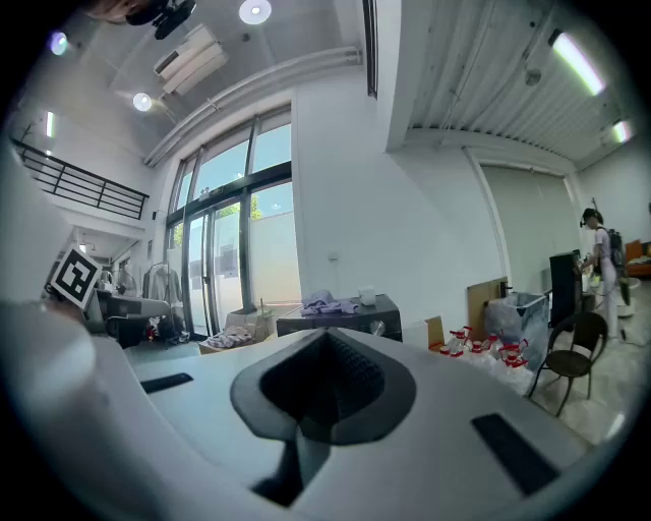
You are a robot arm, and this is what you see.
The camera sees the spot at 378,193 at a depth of 154.6 centimeters.
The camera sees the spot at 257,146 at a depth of 247.4 centimeters.
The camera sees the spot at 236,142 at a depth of 264.1 centimeters.
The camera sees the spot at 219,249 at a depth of 233.5 centimeters.
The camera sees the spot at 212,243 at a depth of 238.1 centimeters.
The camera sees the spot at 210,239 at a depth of 239.5 centimeters.
